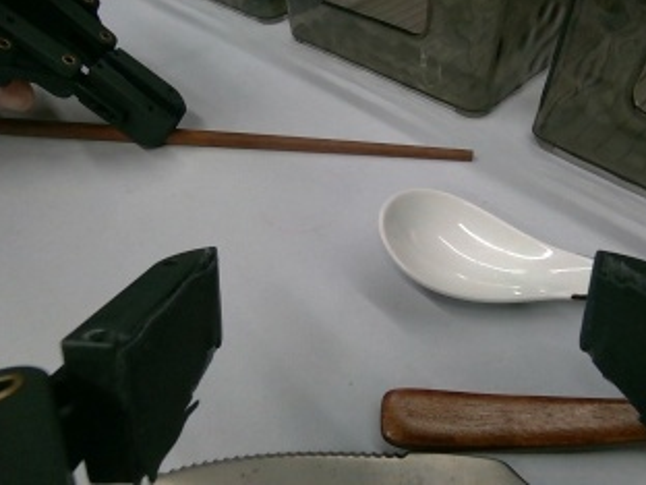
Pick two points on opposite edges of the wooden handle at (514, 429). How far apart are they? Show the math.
Physical span: about 1.3 cm
Opposite edges: (514, 448), (516, 396)
Span in the image = sqrt((516 - 514)^2 + (448 - 396)^2) = 52 px
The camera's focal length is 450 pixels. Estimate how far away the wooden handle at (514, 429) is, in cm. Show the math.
Depth = focal length * physical span / span in the image = 450 * 1.3 / 52 = 11.2 cm
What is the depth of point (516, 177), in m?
0.194
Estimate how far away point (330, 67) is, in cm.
26.7
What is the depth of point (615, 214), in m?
0.176
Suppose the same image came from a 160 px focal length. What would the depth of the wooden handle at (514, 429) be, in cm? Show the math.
Depth = focal length * physical span / span in the image = 160 * 1.3 / 52 = 4.0 cm
